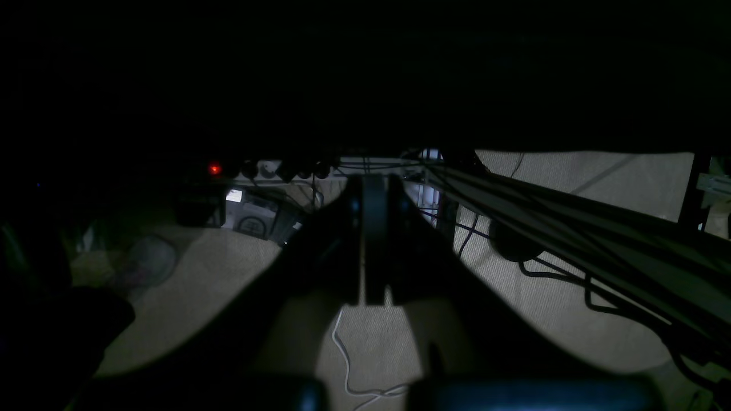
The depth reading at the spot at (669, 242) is 24 centimetres.
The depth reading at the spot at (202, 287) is 80 centimetres.
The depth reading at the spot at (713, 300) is 21 centimetres.
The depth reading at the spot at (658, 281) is 24 centimetres.
